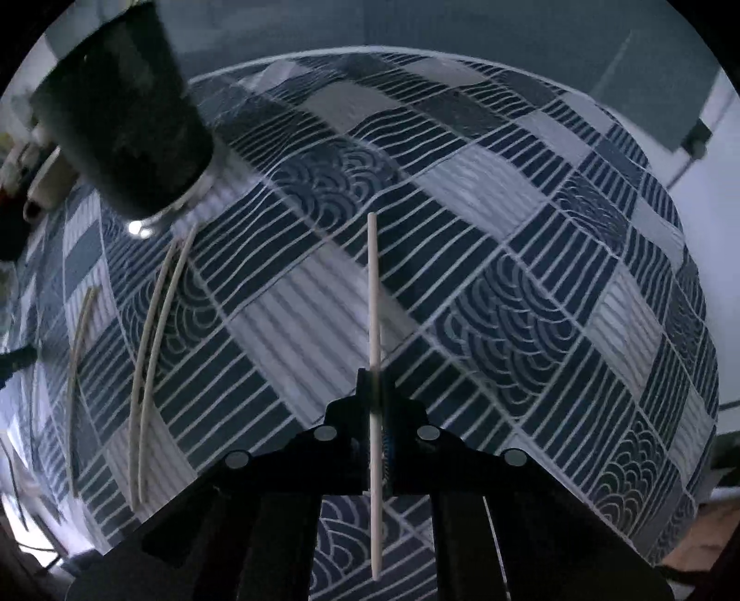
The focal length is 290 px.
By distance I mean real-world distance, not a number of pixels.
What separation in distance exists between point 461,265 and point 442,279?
0.01 meters

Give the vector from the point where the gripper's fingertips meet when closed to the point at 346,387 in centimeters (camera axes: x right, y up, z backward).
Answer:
(-1.2, -0.2, -0.4)

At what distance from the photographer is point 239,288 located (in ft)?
0.50

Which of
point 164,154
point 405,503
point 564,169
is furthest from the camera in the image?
point 564,169

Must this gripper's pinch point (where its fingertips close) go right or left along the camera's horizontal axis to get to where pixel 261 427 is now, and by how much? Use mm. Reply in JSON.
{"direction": "left", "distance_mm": 55}

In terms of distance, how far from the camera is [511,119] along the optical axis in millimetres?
209

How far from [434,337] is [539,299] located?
0.07 metres

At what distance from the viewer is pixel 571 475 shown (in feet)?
0.36

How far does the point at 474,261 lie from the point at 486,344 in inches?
1.91

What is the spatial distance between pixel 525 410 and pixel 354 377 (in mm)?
92

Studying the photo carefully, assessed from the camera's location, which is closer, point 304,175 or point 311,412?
point 311,412

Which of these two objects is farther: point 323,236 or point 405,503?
point 323,236

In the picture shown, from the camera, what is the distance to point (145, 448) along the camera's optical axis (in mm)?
118

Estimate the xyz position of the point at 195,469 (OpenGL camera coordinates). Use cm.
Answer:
(-9.6, -8.9, -11.7)

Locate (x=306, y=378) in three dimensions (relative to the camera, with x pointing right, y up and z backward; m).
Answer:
(-0.031, -0.035, -0.134)

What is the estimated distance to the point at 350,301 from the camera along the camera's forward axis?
0.485 ft

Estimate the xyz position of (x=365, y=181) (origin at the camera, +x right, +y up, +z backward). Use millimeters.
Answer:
(-3, 84, -176)

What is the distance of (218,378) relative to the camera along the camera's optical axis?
13.4 centimetres

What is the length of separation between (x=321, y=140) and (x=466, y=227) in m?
0.13

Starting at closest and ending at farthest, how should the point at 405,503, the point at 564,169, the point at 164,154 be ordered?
the point at 405,503, the point at 164,154, the point at 564,169

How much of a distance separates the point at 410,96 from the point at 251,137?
15.4 centimetres

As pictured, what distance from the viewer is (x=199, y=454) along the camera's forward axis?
12.0cm

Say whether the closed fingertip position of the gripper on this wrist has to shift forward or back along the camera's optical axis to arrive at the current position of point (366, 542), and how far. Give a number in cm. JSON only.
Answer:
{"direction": "back", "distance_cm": 2.5}

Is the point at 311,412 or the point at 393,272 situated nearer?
the point at 311,412

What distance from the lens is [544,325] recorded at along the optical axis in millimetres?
141

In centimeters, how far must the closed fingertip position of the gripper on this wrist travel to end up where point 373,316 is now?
3.3

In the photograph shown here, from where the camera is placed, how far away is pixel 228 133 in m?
0.21
